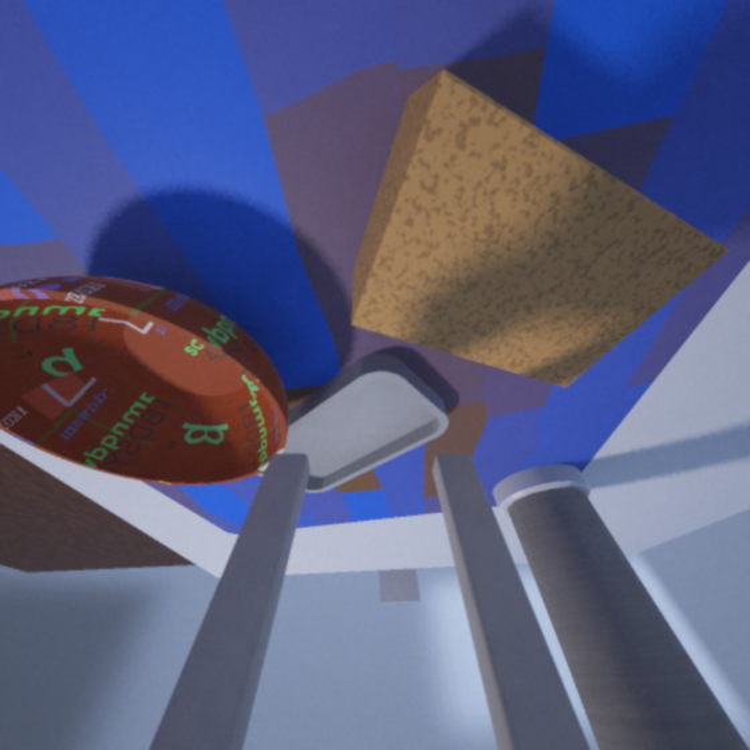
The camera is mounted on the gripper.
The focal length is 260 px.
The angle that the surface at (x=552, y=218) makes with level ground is 0°.
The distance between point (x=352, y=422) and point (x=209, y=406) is 93 mm.
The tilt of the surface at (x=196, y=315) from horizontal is 76°.
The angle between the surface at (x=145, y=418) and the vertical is 37°.
